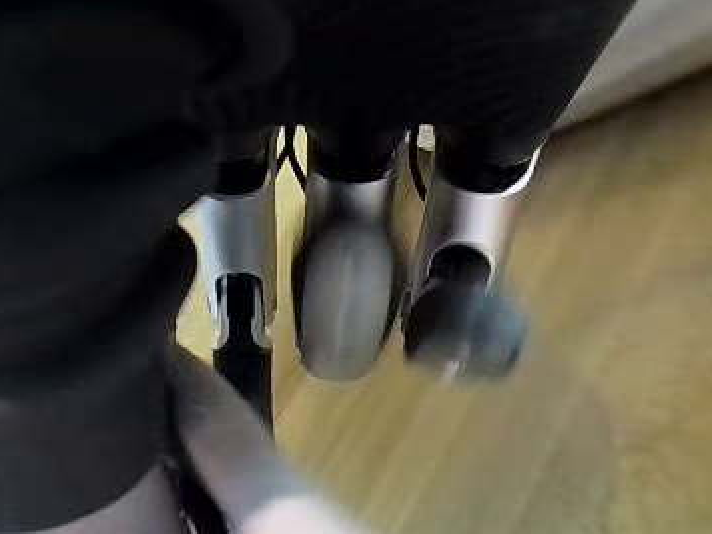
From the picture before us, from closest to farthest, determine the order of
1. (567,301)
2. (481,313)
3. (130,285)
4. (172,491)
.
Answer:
(130,285) → (172,491) → (481,313) → (567,301)

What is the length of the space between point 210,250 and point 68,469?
0.201ft

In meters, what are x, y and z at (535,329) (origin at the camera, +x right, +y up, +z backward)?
(0.053, -0.019, -0.186)

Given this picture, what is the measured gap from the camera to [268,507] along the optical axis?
84 millimetres

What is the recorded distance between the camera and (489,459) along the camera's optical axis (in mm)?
169

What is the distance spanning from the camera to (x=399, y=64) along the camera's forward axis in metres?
0.073

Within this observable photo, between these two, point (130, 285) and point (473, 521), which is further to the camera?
point (473, 521)

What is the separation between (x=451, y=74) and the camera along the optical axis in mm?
76

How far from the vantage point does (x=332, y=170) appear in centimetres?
10.1

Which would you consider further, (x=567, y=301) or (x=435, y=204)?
(x=567, y=301)

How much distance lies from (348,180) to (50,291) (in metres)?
0.061

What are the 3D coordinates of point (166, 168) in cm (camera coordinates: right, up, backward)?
(-1.8, 0.9, -5.6)

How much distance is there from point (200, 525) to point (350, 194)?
0.059 meters

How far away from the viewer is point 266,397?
126 millimetres

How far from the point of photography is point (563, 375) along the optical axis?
6.71 inches

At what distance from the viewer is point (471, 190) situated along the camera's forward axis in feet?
0.360

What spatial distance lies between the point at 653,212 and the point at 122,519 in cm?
17.0

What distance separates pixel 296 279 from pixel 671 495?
94mm

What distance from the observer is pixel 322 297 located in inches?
4.57

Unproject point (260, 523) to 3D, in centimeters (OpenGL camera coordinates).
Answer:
(-1.4, -3.7, -8.3)

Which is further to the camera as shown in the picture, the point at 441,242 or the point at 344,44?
the point at 441,242

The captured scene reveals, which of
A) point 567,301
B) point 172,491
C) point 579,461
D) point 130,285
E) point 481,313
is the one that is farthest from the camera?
point 567,301
